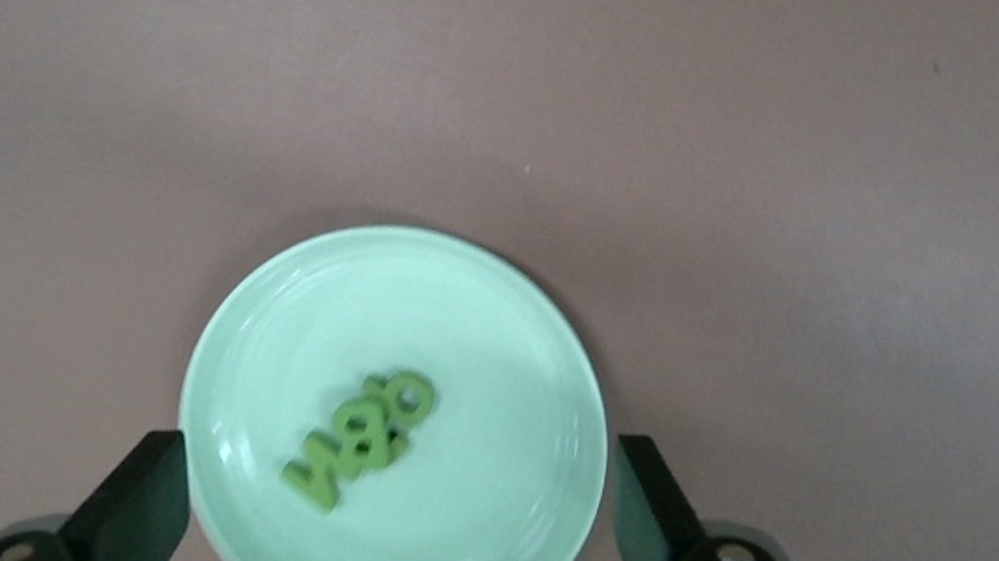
Input: I need the offset from my fingertips to the plate @ (496, 511) along my own left/right, up/down and forward/back axes. In meters, please. Return JSON. Count left and up and forward as positive.
Output: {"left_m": -0.035, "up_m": -0.103, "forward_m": 0.176}
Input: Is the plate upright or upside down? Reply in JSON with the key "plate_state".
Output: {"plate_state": "upright"}
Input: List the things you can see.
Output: I can see a plate, some green letter-shaped pieces, a plain surface and my two gripper fingers.
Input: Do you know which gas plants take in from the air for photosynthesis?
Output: Carbon dioxide
Input: What's the horizontal offset of the letters @ (361, 434) from the tool tip in this view (meters)? Return JSON. Count left as positive.
Output: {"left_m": 0.029}
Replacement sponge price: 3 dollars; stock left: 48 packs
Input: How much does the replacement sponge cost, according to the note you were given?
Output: The replacement sponge costs 3 dollars.
Input: The letters @ (361, 434) — how far ahead of the fingertips along the approach axis (meters)? Return JSON.
Output: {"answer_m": 0.173}
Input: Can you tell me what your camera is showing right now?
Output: My camera shows a pale green plate with a few green letter-shaped pieces on it, sitting on a brownish-grey surface between my gripper's fingers.
